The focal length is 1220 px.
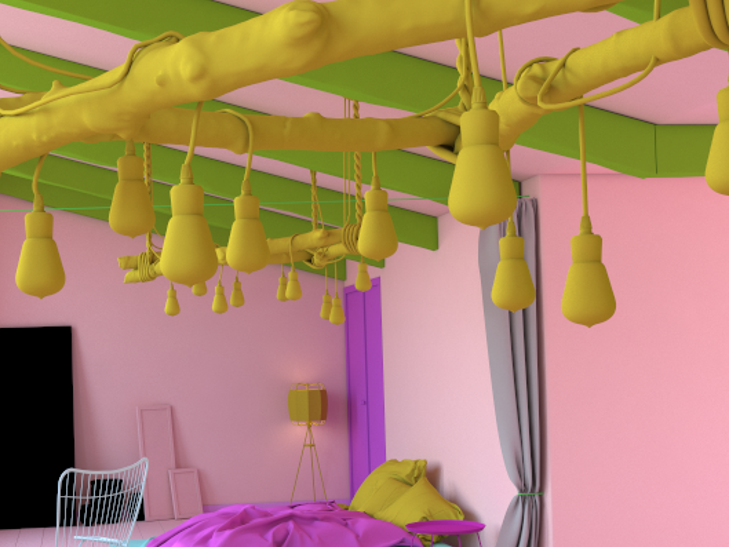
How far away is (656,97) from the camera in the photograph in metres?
6.43

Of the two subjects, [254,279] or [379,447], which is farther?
[254,279]

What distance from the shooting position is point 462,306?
10.1 m

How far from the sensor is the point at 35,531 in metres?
12.6

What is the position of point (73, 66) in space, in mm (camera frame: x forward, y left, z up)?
(8140, 1948, 1387)

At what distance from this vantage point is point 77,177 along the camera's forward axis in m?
11.8

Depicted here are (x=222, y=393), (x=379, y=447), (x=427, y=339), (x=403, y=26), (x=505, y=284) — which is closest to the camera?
(x=403, y=26)

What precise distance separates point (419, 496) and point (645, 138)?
4255 millimetres

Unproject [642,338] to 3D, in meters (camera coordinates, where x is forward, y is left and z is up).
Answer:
(8.59, -1.90, -0.45)

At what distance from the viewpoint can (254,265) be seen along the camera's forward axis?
2.75 m

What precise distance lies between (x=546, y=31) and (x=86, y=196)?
28.5ft

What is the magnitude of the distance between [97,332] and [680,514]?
7.29 meters

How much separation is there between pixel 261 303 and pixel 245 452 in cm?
172

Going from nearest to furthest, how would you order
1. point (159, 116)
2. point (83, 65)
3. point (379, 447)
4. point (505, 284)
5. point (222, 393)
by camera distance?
point (159, 116), point (505, 284), point (83, 65), point (379, 447), point (222, 393)

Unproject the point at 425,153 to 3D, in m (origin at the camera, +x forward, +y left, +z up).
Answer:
(8.61, -0.41, 0.83)

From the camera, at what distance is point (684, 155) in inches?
271

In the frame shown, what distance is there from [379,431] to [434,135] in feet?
32.6

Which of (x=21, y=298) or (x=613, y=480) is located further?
(x=21, y=298)

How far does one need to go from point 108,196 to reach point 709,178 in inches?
408

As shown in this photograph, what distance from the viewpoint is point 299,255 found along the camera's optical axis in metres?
8.67

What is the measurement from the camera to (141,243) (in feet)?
45.3

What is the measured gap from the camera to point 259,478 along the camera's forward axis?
547 inches
